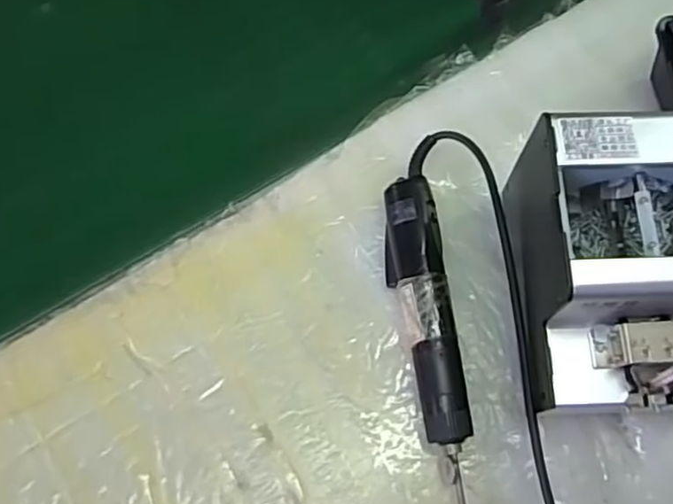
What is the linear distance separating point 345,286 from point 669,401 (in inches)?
9.67

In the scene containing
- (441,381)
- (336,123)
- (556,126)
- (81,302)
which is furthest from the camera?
(336,123)

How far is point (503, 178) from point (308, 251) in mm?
167

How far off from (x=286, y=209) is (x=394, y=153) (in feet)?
0.334

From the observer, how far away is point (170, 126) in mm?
583

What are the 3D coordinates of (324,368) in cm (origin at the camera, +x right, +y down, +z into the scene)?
(-0.7, 8.6, 50.2)

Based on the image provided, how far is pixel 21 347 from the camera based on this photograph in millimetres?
521

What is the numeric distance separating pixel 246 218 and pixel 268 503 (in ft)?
0.710

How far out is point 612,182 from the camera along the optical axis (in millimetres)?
433

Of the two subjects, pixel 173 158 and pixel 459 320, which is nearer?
pixel 459 320

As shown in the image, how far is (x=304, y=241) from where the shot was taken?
21.06 inches

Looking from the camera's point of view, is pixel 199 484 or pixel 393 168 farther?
pixel 393 168

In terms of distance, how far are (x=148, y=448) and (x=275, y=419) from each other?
91mm

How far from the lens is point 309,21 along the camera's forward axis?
2.053 feet

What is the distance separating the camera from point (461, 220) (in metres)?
0.539

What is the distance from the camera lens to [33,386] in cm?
50.9

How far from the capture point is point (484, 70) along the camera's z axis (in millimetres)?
578

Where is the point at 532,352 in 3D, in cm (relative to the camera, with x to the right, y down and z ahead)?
(13.7, 6.9, 45.0)

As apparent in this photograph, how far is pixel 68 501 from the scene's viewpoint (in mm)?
486

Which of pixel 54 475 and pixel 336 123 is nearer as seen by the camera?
pixel 54 475

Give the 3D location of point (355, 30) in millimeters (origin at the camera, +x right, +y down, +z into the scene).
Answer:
(19, -211, 619)

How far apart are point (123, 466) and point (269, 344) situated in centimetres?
13.0

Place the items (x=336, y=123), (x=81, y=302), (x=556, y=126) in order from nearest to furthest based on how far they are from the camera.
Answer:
(x=556, y=126) → (x=81, y=302) → (x=336, y=123)
